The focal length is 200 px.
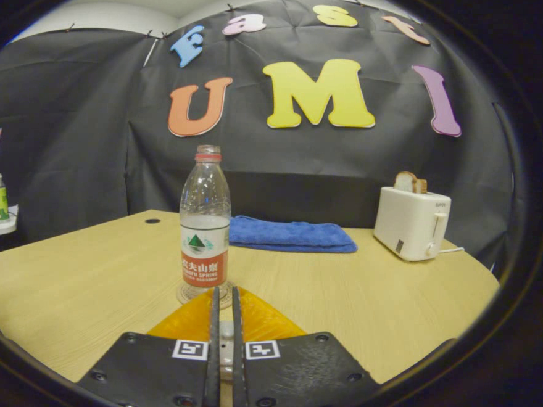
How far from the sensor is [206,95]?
688 mm

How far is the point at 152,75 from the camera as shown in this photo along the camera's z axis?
0.67 meters

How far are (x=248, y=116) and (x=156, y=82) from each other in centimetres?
52.5

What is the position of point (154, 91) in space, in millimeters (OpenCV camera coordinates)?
(-495, -613, 703)

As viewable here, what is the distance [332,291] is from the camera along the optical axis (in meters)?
0.29

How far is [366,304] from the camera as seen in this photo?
0.24m

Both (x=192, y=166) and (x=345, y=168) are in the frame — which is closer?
(x=345, y=168)

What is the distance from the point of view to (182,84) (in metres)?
0.69

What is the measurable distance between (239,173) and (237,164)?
0.04 metres

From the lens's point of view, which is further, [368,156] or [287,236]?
[368,156]

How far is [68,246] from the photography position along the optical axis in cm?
32.5

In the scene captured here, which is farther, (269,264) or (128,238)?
(128,238)

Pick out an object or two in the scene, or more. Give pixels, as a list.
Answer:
- coaster (192,295)
- water bottle (204,222)

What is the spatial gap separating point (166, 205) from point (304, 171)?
24.61 inches

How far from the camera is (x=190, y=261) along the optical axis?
8.78 inches

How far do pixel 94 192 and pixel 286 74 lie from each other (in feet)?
3.39

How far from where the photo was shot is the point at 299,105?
60.7 cm

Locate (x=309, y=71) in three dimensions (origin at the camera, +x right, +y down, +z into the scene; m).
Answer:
(0.166, -0.512, 0.562)
